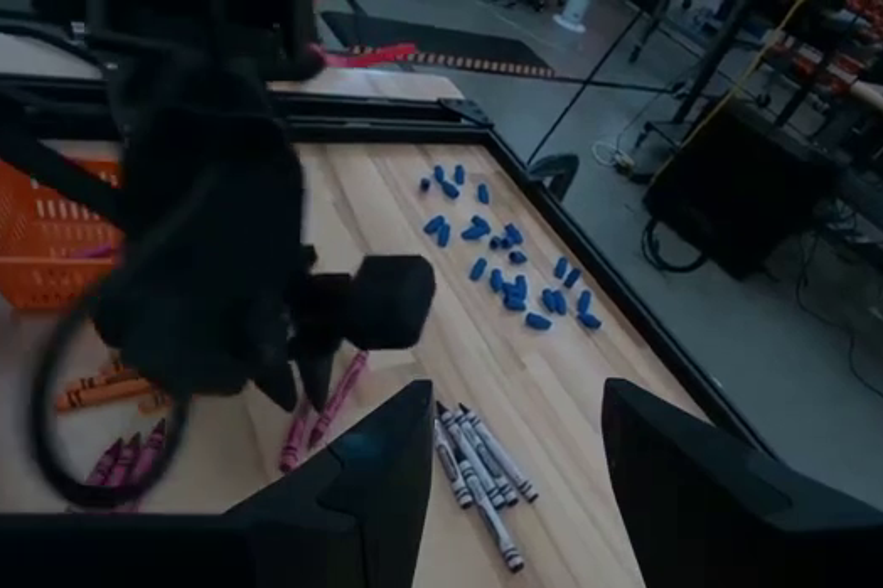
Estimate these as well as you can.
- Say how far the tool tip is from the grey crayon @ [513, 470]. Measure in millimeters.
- approximately 306 millimeters
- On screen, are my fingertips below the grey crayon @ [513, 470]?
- no
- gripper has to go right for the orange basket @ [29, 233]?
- no
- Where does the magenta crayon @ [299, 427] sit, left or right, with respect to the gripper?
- left
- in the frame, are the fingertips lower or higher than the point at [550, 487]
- higher
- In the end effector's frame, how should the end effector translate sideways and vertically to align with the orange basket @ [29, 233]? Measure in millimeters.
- 330 millimeters to the left, then 35 millimeters down
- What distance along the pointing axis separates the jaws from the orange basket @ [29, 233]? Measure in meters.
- approximately 0.294 meters
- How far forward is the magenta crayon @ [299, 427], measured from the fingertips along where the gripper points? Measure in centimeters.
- approximately 22.0 centimeters
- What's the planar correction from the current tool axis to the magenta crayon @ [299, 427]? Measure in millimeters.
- 123 millimeters to the left, then 150 millimeters down
